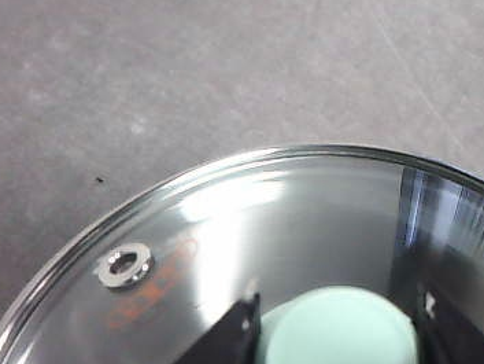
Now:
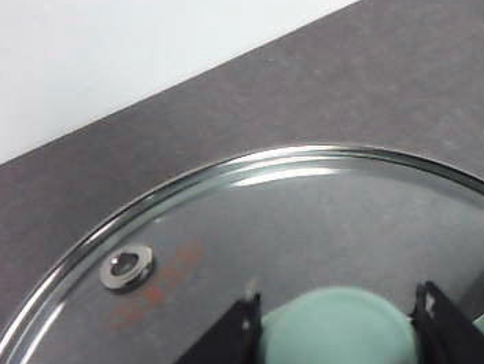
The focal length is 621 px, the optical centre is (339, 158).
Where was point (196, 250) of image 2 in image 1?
moved
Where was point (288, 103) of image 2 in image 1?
out of view
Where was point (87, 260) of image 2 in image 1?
moved
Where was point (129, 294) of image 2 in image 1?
moved
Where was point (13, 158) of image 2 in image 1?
out of view
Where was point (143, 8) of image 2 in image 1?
out of view
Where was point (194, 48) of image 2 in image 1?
out of view
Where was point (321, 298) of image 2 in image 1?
moved
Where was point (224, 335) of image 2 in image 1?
on the gripper
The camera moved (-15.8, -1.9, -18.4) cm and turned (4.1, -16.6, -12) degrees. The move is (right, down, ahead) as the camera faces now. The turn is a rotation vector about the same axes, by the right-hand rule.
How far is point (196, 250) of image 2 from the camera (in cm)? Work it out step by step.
In image 1: it moved, so can't triangulate
Depth by eye ≈ 16.4 cm
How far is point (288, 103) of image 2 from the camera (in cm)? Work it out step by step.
In image 1: out of view, so can't triangulate
Depth by eye ≈ 61.8 cm
